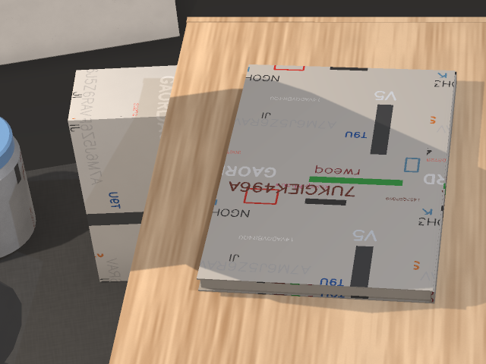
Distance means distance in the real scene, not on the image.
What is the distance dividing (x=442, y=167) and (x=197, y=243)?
16.0 cm

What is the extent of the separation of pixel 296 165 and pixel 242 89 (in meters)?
0.10

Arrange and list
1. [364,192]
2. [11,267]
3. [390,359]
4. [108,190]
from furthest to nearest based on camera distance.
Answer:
[11,267] → [108,190] → [364,192] → [390,359]

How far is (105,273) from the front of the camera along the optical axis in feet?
4.48

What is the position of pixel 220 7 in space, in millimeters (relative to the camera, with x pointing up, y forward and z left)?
(284, 2760, 36)

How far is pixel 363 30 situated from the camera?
1.18m

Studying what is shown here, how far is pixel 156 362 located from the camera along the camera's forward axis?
0.97 metres

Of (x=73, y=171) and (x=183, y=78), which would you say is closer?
(x=183, y=78)

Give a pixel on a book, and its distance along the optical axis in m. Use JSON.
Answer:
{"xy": [333, 185], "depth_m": 1.050}

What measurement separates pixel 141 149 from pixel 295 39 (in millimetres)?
164

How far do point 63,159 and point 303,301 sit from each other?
1.55 m

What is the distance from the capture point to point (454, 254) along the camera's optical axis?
1012 millimetres

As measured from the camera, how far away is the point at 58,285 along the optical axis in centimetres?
137.3

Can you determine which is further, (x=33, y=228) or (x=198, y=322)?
(x=33, y=228)

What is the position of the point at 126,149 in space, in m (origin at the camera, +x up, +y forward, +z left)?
(0.024, 1.275, 0.087)

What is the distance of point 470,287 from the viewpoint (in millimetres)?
991

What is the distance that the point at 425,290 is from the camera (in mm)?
977

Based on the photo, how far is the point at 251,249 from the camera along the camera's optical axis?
101.4 centimetres
